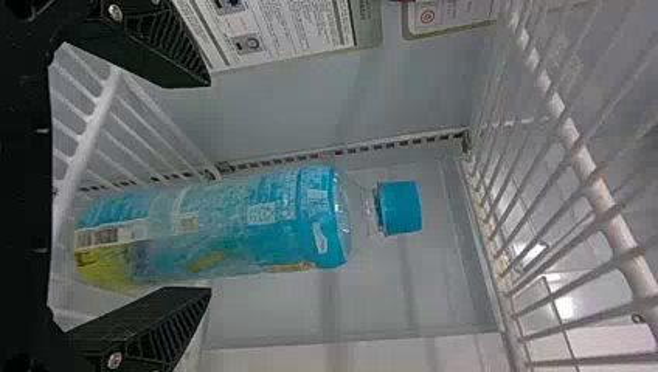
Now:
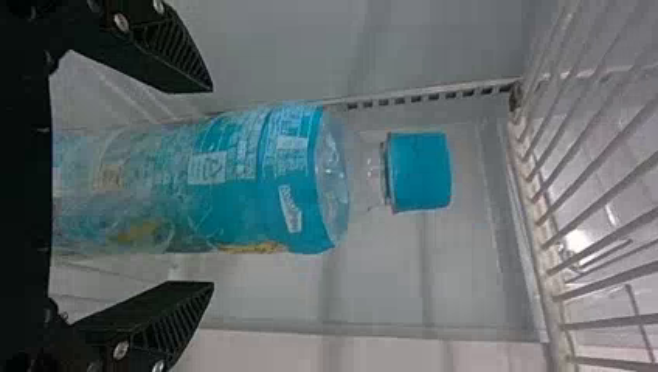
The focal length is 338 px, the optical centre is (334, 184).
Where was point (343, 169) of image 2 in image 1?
[351, 209]
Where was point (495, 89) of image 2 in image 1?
[450, 135]
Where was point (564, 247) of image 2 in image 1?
[508, 255]
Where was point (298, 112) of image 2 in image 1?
[318, 172]
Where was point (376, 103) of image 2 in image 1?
[358, 149]
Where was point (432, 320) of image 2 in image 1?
[416, 324]
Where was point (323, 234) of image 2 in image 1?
[340, 253]
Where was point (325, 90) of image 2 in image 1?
[316, 140]
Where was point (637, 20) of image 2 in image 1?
[525, 106]
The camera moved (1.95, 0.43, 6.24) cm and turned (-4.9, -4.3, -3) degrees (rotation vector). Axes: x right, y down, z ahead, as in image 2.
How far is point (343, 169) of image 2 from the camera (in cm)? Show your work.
Match in image 1: (351, 209)
Lens distortion: small
Without the rotation = (351, 209) rotated by (4.9, 4.3, 3) degrees = (376, 182)
Disparity in x = 376 - 343 = 33 px
Pixels from centre = 376 - 334 = 42 px
Depth = (focal length * move right - pixels from centre * move ahead) / disparity = (338 * 1.95 - 42 * 6.24) / 33 = (659.1 - 262.08) / 33 = 397.02 / 33 = 12.0 cm
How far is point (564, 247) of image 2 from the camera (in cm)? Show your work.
Match in image 1: (508, 255)
Lens distortion: small
Without the rotation = (508, 255) rotated by (4.9, 4.3, 3) degrees = (535, 237)
Disparity in x = 535 - 564 = -29 px
Pixels from centre = 535 - 334 = 201 px
Depth = (focal length * move right - pixels from centre * move ahead) / disparity = (338 * 1.95 - 201 * 6.24) / (-29) = (659.1 - 1254.24) / (-29) = -595.14 / (-29) = 20.5 cm
